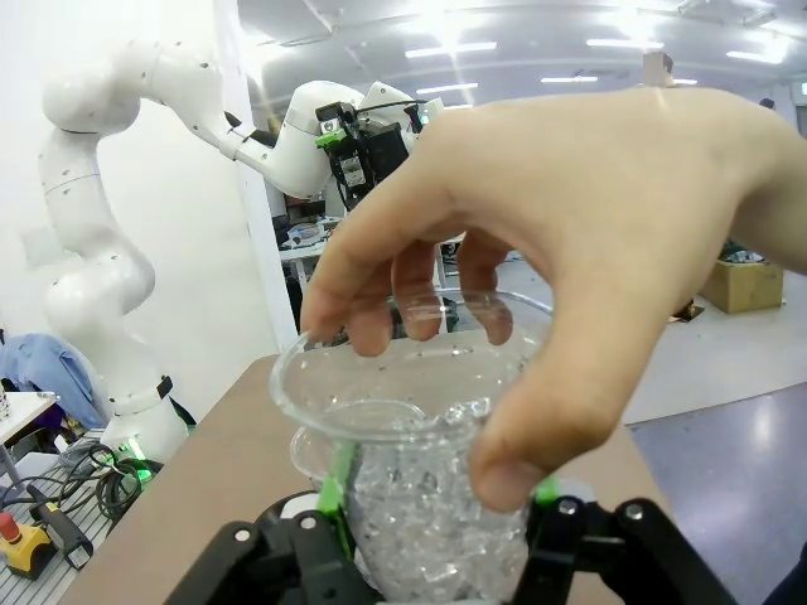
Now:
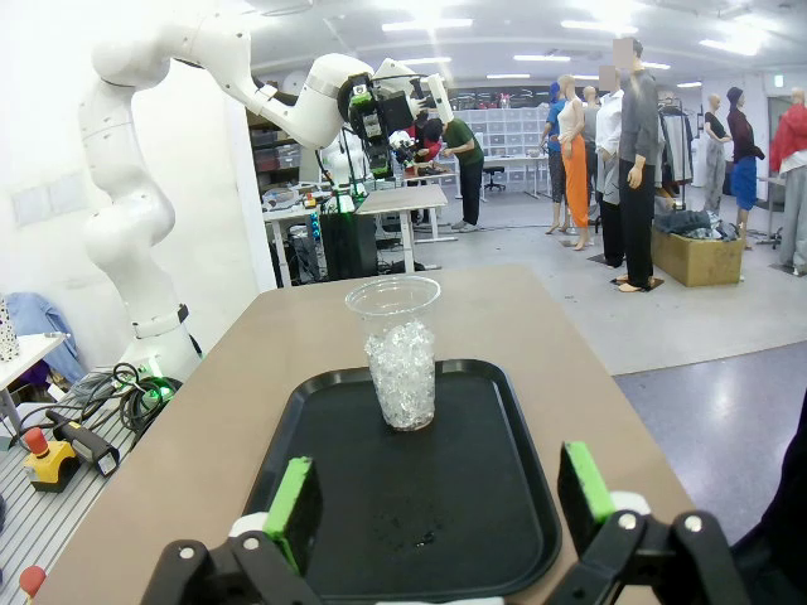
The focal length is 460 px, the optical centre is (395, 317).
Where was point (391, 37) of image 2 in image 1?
[415, 64]
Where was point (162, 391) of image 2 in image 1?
[140, 475]
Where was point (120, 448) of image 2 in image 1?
[96, 537]
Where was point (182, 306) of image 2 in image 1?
[164, 379]
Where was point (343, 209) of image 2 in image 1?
hidden
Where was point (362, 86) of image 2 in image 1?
[332, 121]
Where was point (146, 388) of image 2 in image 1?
[125, 471]
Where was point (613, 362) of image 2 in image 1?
[657, 404]
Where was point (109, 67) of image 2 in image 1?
[59, 113]
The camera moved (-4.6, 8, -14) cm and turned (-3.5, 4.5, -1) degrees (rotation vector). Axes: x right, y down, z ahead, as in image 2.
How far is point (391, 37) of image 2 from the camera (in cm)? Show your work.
Match in image 1: (415, 64)
Lens distortion: too large to triangulate
Depth by eye ≈ 500.7 cm
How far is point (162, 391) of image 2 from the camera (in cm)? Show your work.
Match in image 1: (140, 475)
Lens distortion: too large to triangulate
Depth by eye ≈ 79.3 cm
